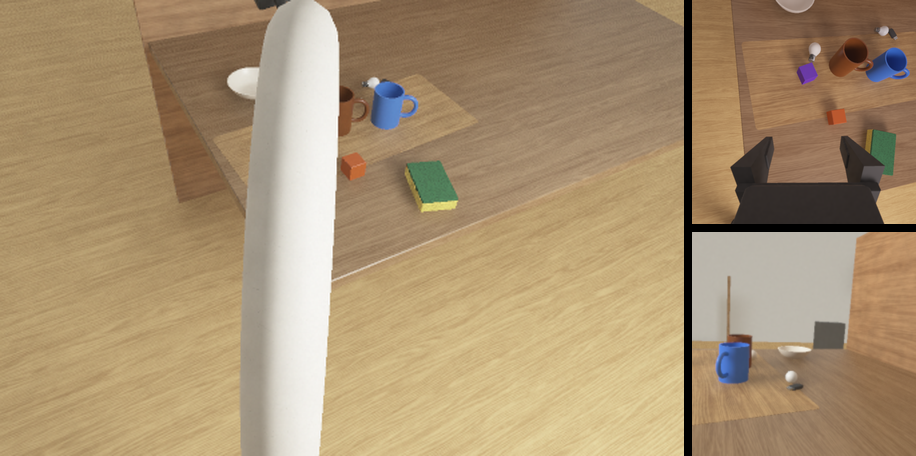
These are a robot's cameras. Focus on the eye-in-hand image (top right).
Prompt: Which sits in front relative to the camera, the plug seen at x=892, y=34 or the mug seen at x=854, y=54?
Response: mug

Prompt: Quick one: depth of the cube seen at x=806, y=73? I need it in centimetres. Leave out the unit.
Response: 38.0

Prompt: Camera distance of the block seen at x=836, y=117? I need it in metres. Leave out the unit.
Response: 0.385

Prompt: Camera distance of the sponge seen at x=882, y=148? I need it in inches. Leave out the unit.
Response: 16.2

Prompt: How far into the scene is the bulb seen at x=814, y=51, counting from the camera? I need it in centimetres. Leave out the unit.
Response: 40.2

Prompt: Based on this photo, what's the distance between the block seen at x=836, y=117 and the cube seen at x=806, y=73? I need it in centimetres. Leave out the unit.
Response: 13.4

